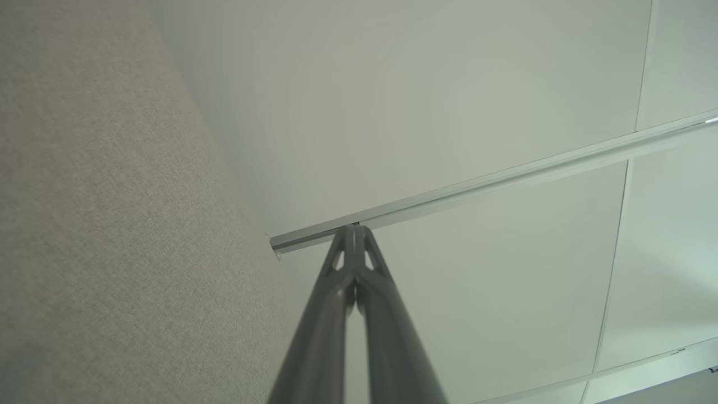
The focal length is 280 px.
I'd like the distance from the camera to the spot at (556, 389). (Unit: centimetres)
about 114.0 cm

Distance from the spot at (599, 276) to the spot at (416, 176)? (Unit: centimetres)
about 79.5 cm

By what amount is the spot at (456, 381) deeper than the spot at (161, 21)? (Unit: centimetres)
about 58.2 cm

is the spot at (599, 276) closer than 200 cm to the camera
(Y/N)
Y

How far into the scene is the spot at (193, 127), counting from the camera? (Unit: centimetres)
about 30.8 cm

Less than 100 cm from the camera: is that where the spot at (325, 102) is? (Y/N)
Y

